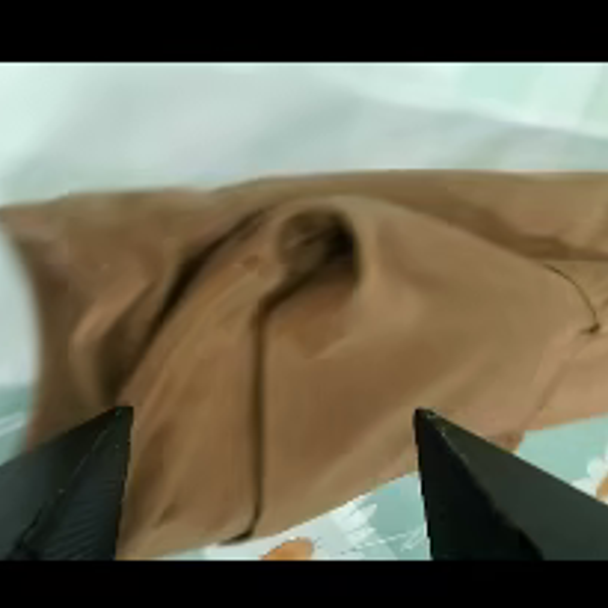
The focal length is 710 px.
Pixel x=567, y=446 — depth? approx. 47.9 cm
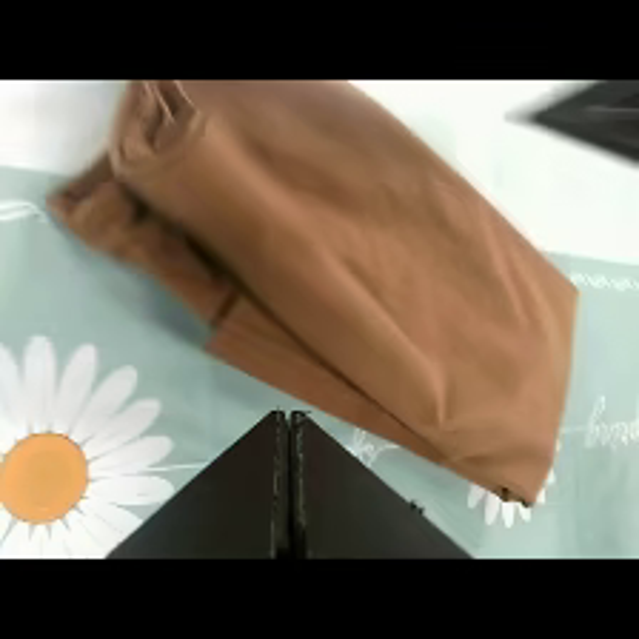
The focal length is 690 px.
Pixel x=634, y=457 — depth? approx. 55.4 cm
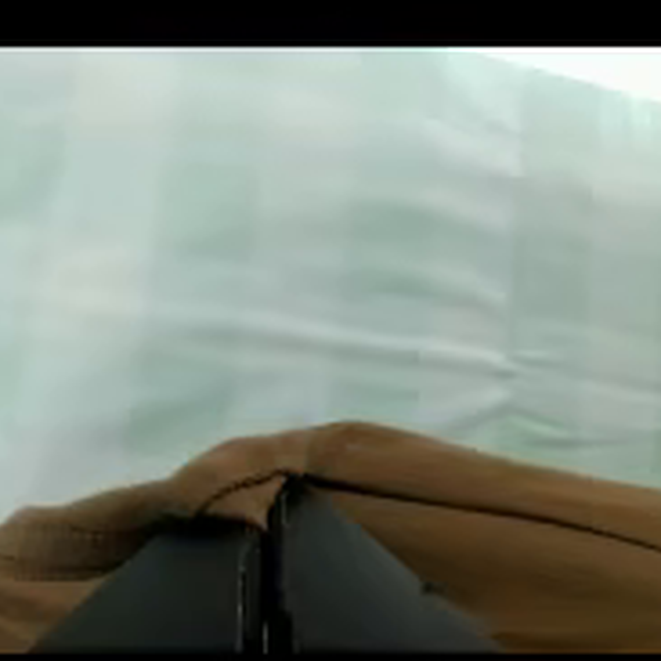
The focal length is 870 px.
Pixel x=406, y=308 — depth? approx. 36.3 cm
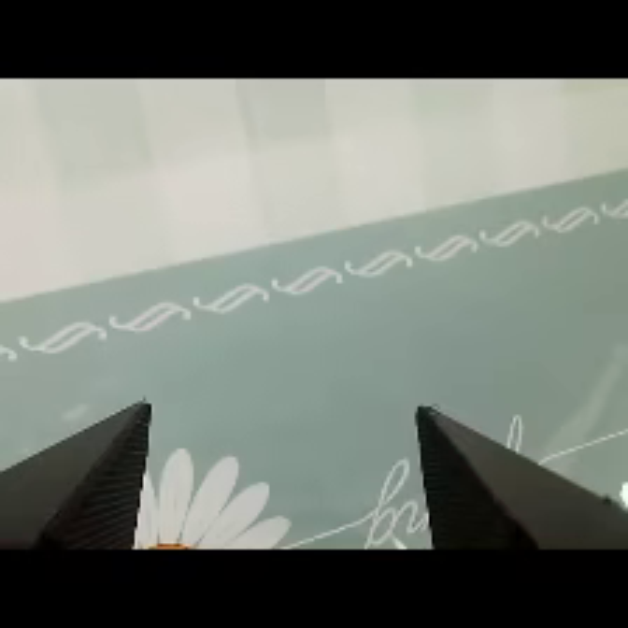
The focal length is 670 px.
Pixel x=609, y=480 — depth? approx. 35.5 cm
